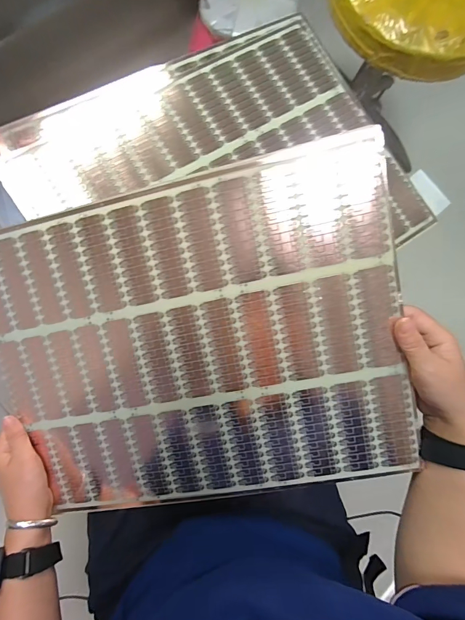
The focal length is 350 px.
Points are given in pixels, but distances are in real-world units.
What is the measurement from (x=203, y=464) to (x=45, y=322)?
9.47 inches

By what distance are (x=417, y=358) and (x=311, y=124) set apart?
338 mm

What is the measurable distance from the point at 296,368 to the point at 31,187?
14.28 inches

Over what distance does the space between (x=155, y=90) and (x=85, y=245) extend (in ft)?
0.80

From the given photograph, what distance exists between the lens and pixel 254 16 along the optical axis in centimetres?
78.3

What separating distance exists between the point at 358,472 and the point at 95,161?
1.547ft

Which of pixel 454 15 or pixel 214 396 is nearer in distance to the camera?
pixel 214 396

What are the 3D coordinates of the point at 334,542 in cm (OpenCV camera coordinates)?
(13.0, 30.1, 43.8)

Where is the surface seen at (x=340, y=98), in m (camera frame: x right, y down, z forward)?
(0.147, -0.288, 0.504)

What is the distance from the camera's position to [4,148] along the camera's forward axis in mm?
410

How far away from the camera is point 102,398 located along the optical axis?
1.258 feet

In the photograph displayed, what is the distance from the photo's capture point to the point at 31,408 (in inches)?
15.53

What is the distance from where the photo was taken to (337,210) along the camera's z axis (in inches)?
13.43

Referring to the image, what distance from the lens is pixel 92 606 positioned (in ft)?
1.38

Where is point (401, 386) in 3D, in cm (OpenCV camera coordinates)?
(17.2, 7.9, 36.1)

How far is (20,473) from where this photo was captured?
0.37 m

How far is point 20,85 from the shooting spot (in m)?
0.86

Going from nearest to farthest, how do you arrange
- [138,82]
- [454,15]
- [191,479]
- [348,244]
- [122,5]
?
[348,244]
[191,479]
[138,82]
[454,15]
[122,5]

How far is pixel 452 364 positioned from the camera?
1.117 feet

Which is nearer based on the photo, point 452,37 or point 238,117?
point 238,117

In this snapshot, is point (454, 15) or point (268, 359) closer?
point (268, 359)

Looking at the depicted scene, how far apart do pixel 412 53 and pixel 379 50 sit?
0.178 ft

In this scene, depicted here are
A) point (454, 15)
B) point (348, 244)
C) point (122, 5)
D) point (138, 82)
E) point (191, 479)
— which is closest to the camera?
point (348, 244)
